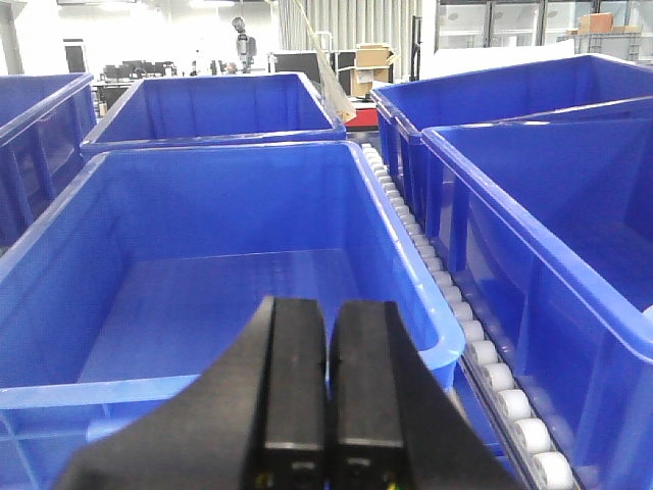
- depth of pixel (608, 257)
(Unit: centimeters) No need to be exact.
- Around 68 cm.
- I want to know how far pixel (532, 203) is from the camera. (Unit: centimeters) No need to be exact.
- Around 74 cm.
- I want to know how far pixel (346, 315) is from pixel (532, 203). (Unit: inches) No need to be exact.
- Around 28 in.
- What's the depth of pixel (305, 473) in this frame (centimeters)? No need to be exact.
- Around 8 cm.
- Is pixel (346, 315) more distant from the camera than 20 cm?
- Nope.
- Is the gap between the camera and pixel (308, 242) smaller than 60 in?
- Yep.
